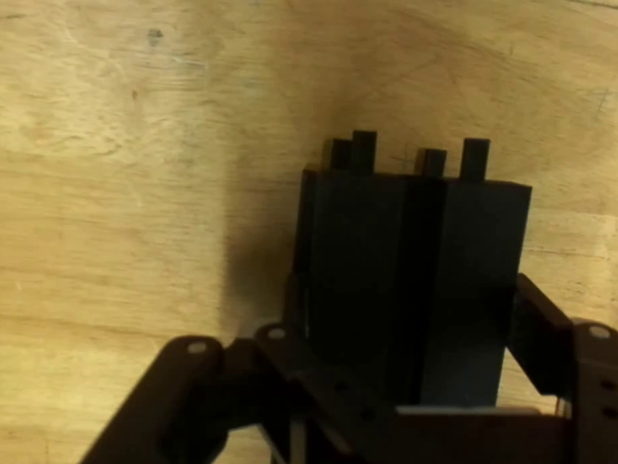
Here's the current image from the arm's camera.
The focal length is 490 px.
The camera is separated from the top block at (403, 276) by 0.162 m.
By my estimate, pixel (511, 396) is 0.219 m from the camera.
The range from the camera to pixel (21, 386) is 0.200 m.
Seen from the camera, pixel (271, 438) lies at a depth of 0.118 m.
Relative to the camera, pixel (321, 59) sits at a depth of 0.175 m.
